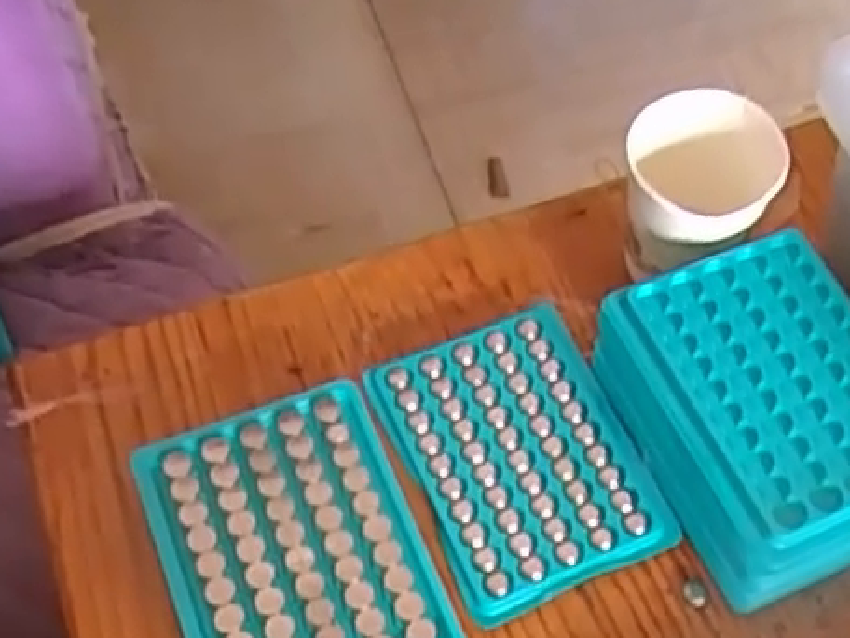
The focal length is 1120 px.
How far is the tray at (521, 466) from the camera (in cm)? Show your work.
Edges: (462, 334), (580, 584)
Physical size ~ 11.8 cm
Size in pixels = sqrt((580 - 462)**2 + (584 - 334)**2) = 276 px
Distance = focal length * physical size / size in pixels = 1120 * 11.8 / 276 = 47.9 cm
